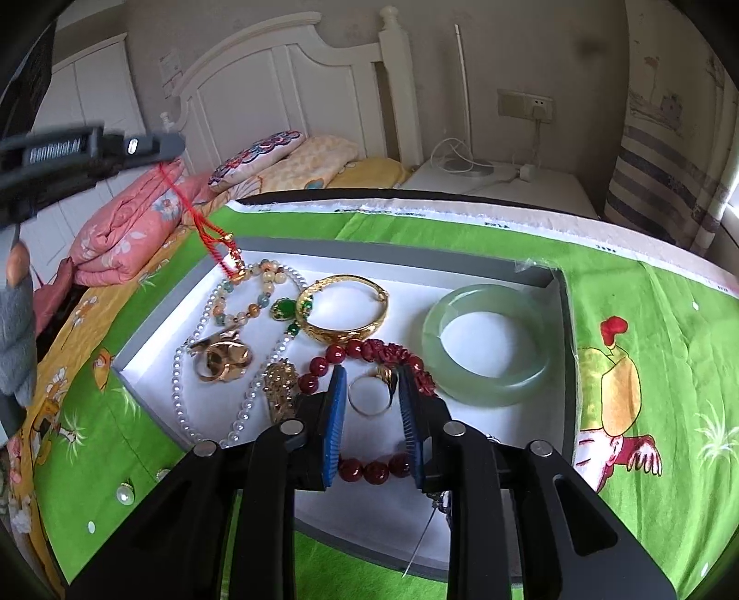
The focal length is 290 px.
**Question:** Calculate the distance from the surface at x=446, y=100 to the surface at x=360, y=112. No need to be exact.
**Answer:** 299 mm

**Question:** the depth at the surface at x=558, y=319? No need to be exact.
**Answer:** 135 mm

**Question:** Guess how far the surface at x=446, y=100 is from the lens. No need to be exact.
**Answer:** 708 mm

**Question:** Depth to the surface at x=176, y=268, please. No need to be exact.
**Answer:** 286 mm

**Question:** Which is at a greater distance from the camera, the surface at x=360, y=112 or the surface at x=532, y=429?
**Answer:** The surface at x=360, y=112

